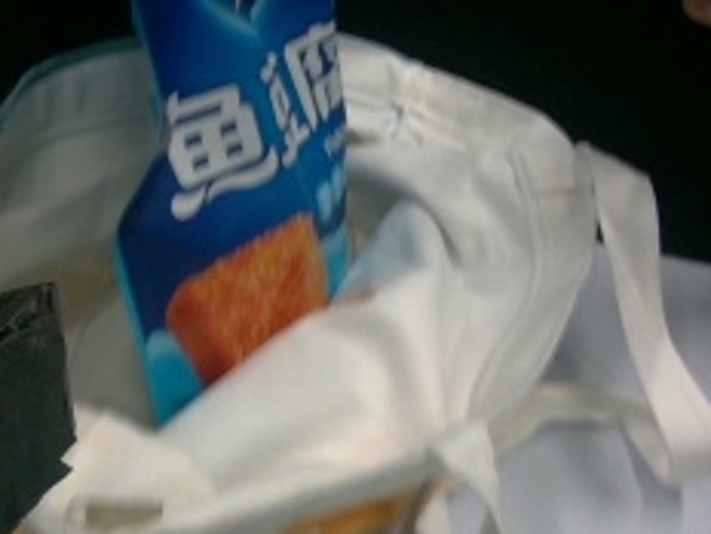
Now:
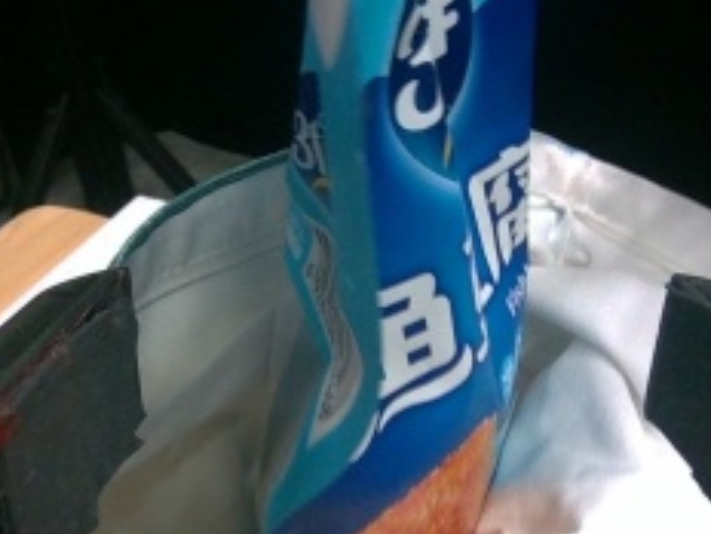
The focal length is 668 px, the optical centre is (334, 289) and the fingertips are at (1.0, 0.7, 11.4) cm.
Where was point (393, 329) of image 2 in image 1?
[212, 128]
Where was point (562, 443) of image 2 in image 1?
[381, 259]
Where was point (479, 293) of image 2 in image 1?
[292, 128]
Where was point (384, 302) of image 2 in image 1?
[196, 104]
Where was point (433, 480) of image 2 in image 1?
[257, 249]
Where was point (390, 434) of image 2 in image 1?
[218, 206]
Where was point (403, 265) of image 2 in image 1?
[208, 77]
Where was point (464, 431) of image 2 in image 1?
[278, 216]
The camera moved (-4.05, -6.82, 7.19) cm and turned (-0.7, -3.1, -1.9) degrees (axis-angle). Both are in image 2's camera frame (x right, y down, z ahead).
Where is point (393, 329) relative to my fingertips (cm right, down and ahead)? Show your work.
Same point in image 1: (212, 128)
Lens distortion: small
Without the rotation = (212, 128) rotated by (0.7, 3.1, 1.9) degrees = (254, 117)
Parallax in y = 117 - 329 = -212 px
Pixels from centre = 117 - 289 = -172 px
Depth = (focal length * move down - pixels from centre * move ahead) / parallax = (668 * (-6.82) - (-172) * 7.19) / (-212) = (-4555.76 - (-1236.68)) / (-212) = -3319.08 / (-212) = 15.7 cm
Right of the camera = (x - centre x) * depth / focal length = (393 - 334) * 15.7 / 668 = 1.4 cm
Down from the camera = (y - centre y) * depth / focal length = (329 - 289) * 15.7 / 668 = 0.9 cm
Offset = (right, down, depth) - fingertips = (1.4, 0.9, 15.7) - (1.0, 0.7, 11.4) = (0.4, 0.2, 4.3) cm
Is that point where the fingertips would close? no
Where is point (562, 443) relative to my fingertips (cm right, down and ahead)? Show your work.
Same point in image 1: (381, 259)
Lens distortion: small
Without the rotation = (381, 259) rotated by (0.7, 3.1, 1.9) degrees = (419, 253)
Parallax in y = 253 - 443 = -190 px
Pixels from centre = 253 - 289 = -36 px
Depth = (focal length * move down - pixels from centre * move ahead) / parallax = (668 * (-6.82) - (-36) * 7.19) / (-190) = (-4555.76 - (-258.84)) / (-190) = -4296.92 / (-190) = 22.6 cm
Right of the camera = (x - centre x) * depth / focal length = (562 - 334) * 22.6 / 668 = 7.7 cm
Down from the camera = (y - centre y) * depth / focal length = (443 - 289) * 22.6 / 668 = 5.2 cm
Offset = (right, down, depth) - fingertips = (7.7, 5.2, 22.6) - (1.0, 0.7, 11.4) = (6.7, 4.5, 11.2) cm
Is that point where the fingertips would close? no
